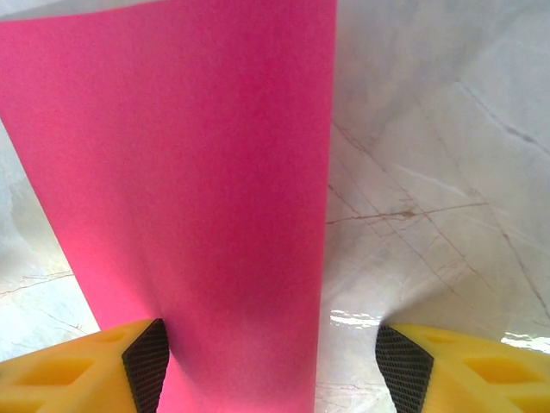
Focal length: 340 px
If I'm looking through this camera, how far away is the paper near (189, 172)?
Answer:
0.08 m
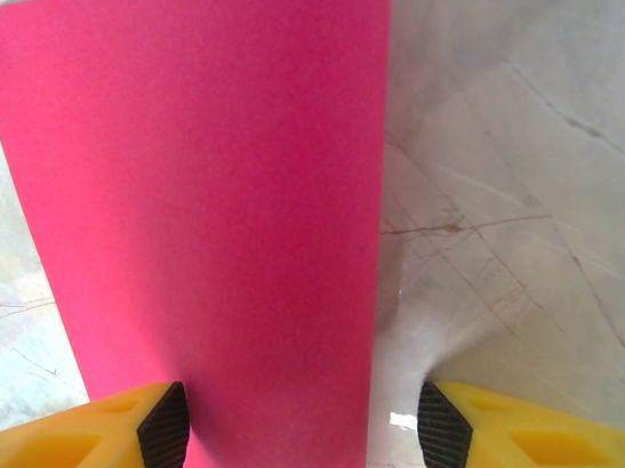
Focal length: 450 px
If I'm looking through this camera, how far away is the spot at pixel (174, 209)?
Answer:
0.09 m
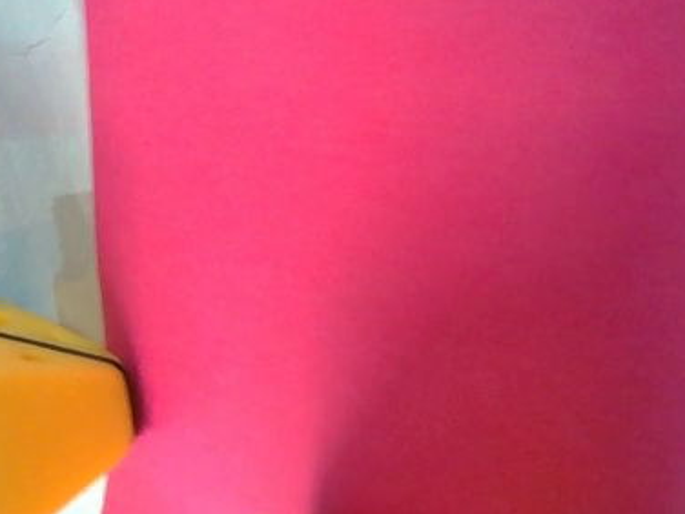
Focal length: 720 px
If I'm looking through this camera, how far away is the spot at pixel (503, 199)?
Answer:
0.07 m
